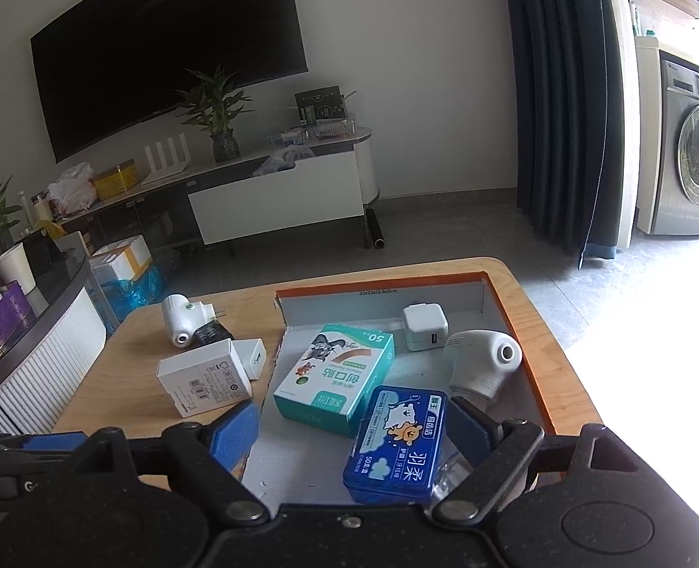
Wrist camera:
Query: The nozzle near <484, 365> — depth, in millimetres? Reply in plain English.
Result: From the viewpoint of this photo, the nozzle near <484, 365> is 237 mm away.
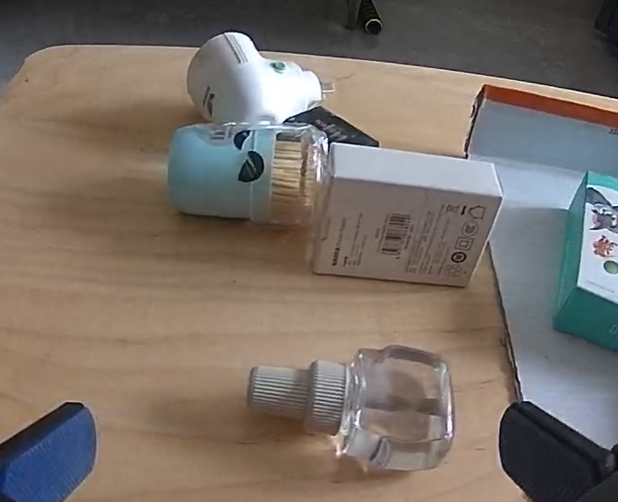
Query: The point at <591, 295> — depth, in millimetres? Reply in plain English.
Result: From the viewpoint of this photo, the point at <591, 295> is 250 mm away.
